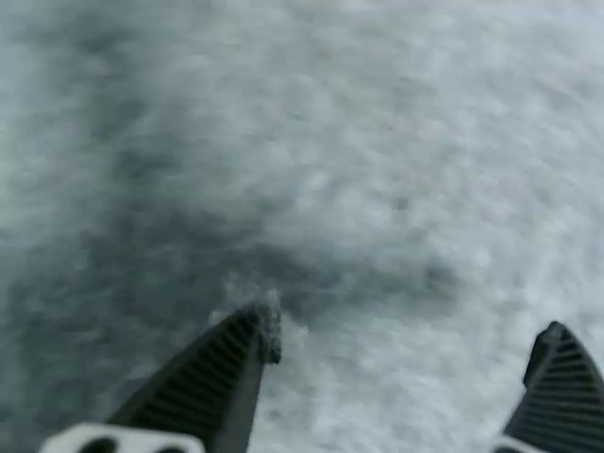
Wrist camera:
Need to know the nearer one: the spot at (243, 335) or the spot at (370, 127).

the spot at (243, 335)

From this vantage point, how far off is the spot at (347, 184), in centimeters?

15 cm

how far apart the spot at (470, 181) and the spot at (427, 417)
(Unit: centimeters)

8 cm

